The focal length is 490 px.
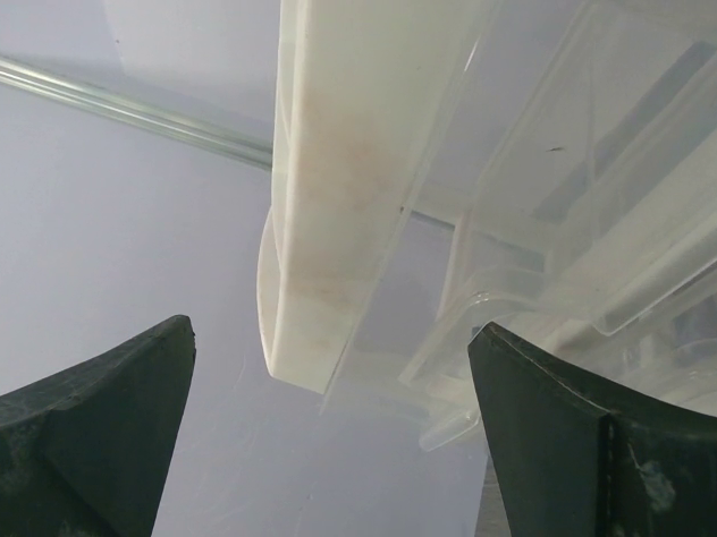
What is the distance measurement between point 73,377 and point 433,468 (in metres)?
0.569

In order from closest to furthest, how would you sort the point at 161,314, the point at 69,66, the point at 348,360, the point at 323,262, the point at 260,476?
the point at 323,262
the point at 348,360
the point at 260,476
the point at 161,314
the point at 69,66

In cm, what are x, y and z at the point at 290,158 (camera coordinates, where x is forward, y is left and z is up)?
(11.6, 1.6, 2.6)

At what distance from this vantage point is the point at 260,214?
698 millimetres

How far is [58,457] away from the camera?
0.075 meters

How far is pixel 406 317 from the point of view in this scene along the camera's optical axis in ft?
2.181

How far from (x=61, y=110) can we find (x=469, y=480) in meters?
0.773

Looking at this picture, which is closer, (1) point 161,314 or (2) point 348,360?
(2) point 348,360

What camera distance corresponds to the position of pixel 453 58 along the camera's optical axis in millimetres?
83

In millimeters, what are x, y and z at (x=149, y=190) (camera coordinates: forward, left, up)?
(687, 298, 110)

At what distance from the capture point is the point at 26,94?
721 millimetres

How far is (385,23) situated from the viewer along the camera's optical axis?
8.2 cm

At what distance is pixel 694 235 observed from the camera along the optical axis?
96 millimetres

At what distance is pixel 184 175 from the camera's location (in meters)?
0.707

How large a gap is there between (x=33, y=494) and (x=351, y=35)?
3.49 inches

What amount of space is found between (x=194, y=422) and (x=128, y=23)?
49.5cm

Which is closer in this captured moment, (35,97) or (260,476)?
(260,476)

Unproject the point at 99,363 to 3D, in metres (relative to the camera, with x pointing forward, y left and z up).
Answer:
(0.102, 0.056, -0.020)

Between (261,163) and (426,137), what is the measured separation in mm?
658

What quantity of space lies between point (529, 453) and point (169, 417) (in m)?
0.088

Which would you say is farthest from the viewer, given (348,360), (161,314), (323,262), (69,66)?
(69,66)

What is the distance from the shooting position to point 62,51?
66.6 centimetres

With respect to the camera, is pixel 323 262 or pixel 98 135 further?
pixel 98 135
